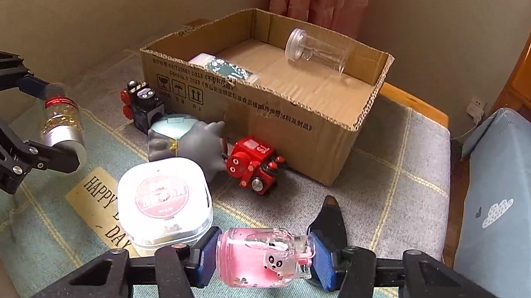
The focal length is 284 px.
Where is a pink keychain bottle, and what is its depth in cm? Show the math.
Location: (260, 257)
Opposite edges: (265, 228), (265, 288)
Size in the image = 288 - 228 = 60 px
True size ≈ 2.8 cm
Depth = focal length * true size / size in the image = 284 * 2.8 / 60 = 13.3 cm
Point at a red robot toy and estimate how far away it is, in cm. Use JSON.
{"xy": [253, 168], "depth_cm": 23.5}
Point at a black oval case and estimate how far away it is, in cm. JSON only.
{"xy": [328, 217], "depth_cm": 24.6}
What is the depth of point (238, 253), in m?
0.12
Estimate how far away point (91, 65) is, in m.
0.40
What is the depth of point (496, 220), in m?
0.59
